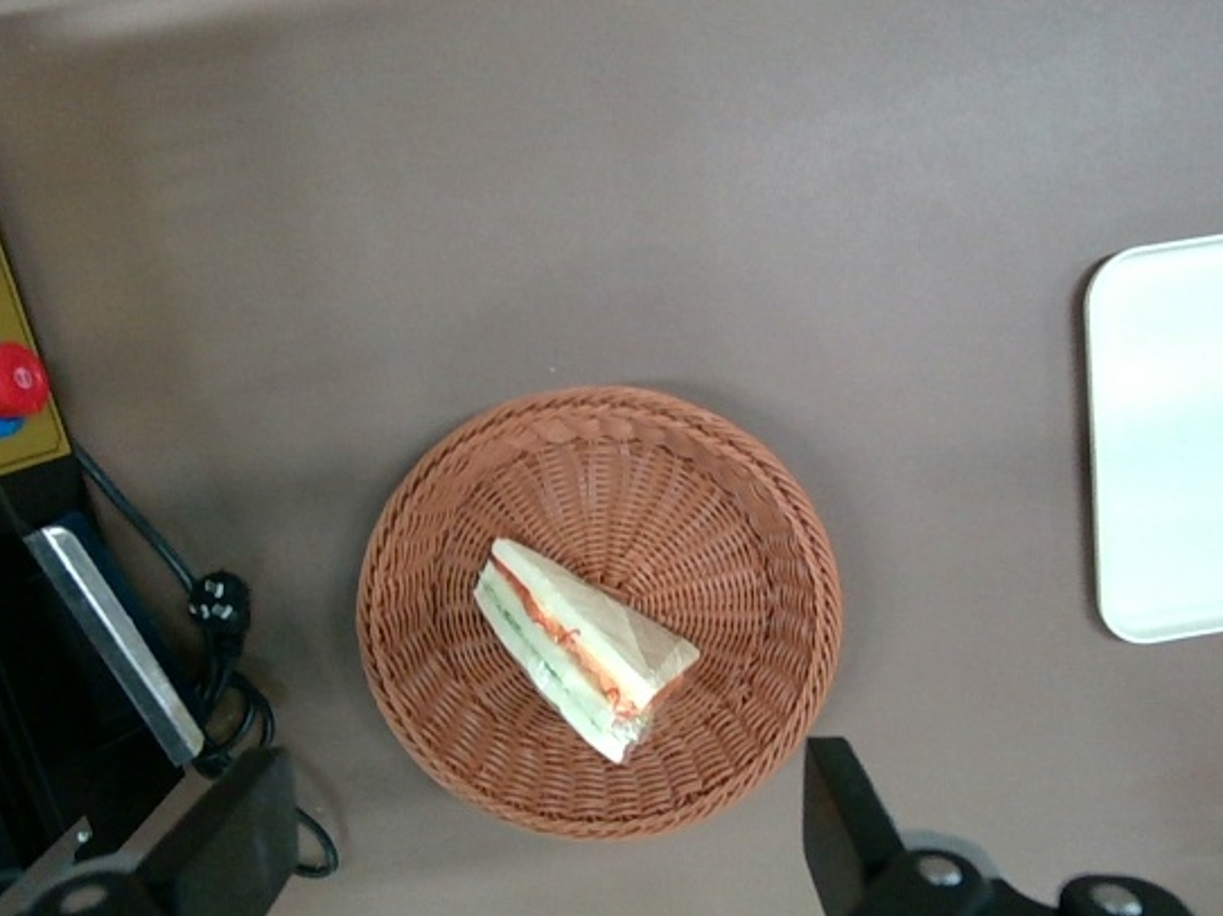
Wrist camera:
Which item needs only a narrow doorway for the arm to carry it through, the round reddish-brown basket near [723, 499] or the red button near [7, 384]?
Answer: the red button
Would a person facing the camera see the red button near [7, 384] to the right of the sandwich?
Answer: yes
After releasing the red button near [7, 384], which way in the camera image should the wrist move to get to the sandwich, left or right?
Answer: right
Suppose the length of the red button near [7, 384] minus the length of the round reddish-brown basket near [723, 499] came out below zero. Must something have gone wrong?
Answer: no
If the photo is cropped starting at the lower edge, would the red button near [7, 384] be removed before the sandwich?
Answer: no
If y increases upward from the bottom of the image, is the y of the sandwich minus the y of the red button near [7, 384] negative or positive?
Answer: negative
